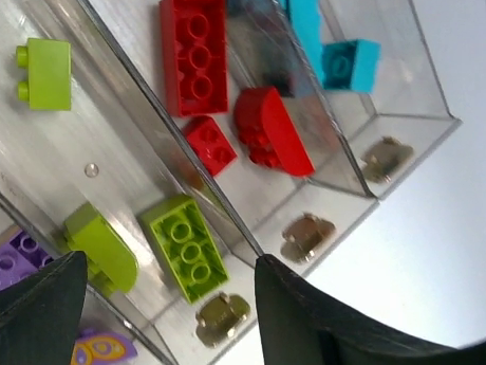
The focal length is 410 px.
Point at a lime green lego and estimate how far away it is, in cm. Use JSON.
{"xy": [44, 57], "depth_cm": 19.3}
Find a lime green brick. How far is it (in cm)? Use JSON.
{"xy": [89, 234], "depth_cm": 21.9}
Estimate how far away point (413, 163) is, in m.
0.260
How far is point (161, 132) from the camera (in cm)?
24.4
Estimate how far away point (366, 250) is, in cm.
35.3
